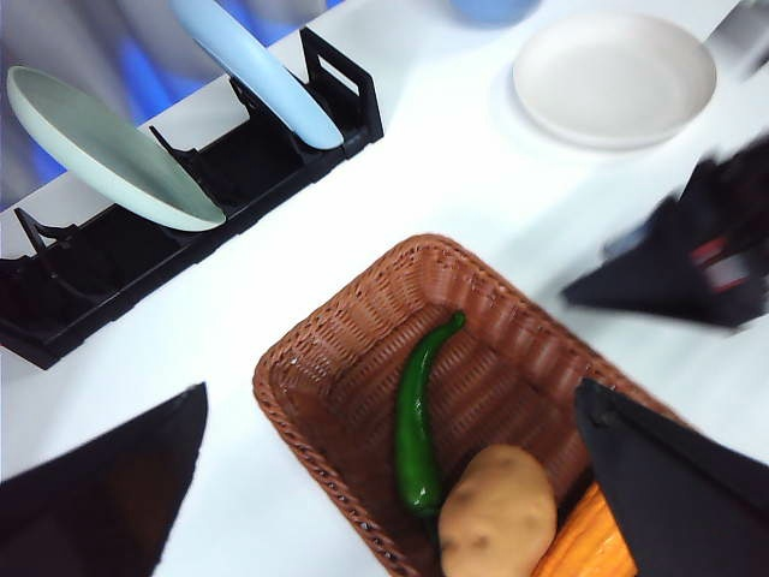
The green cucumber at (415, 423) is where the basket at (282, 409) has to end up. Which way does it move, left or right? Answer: right
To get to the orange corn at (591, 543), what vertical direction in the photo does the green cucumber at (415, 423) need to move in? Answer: down
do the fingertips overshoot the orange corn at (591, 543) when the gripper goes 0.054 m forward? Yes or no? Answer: no
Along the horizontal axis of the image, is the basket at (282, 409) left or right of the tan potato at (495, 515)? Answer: left
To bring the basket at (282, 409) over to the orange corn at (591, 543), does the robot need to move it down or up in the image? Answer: down
